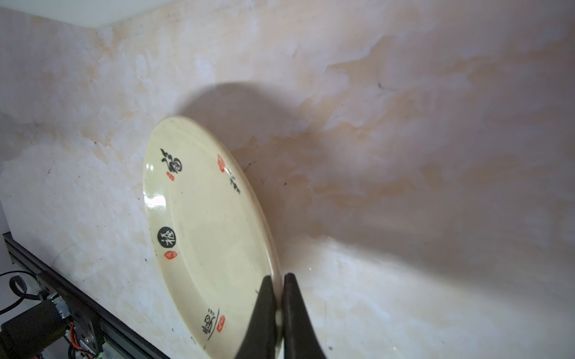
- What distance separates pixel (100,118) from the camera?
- 19.5 cm.
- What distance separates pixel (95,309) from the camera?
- 30.4 cm.
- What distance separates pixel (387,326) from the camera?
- 11.3 cm.
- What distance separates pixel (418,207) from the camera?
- 9.5 cm.
